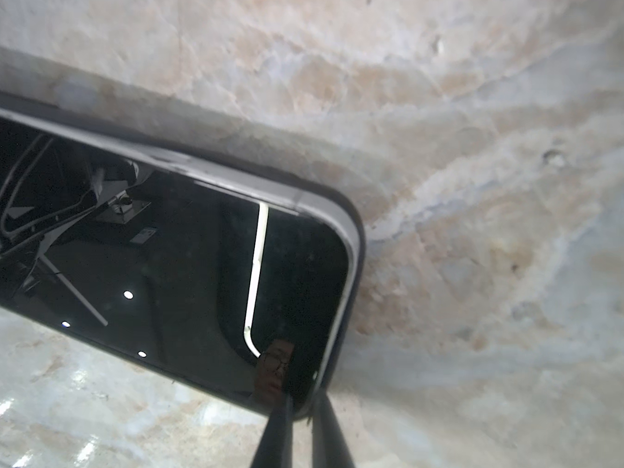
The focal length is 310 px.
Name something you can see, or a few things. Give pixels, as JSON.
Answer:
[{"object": "phone case", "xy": [357, 250]}]

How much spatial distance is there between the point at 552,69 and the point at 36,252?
14.2cm

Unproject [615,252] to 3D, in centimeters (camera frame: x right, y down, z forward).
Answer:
(6.7, 0.4, 7.1)

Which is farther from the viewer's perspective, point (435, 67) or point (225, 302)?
point (225, 302)

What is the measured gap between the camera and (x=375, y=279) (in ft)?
0.282

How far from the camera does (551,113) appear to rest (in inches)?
2.56

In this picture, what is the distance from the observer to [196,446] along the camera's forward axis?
0.130m

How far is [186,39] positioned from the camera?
7.5cm

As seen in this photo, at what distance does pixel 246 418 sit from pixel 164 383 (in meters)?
0.035

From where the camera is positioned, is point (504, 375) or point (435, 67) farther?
point (504, 375)

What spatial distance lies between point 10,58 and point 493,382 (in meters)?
0.163

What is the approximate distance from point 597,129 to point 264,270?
7.8 cm

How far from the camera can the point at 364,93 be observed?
7.1 cm

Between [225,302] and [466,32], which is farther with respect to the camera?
[225,302]

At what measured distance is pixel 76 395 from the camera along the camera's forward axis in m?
0.137

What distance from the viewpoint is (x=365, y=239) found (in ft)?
0.271

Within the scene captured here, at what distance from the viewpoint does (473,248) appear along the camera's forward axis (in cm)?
7.7

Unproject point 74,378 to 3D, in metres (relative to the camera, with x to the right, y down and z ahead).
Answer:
(-0.104, 0.060, 0.133)
